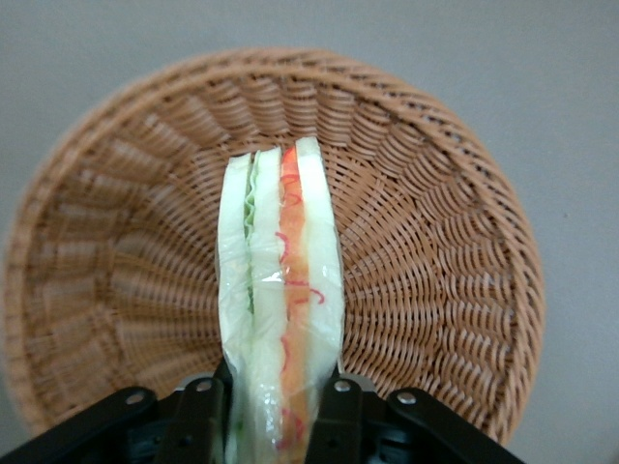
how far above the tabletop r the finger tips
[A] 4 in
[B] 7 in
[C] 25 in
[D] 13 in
[A] 4 in
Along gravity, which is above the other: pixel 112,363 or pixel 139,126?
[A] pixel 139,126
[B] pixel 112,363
[A] pixel 139,126
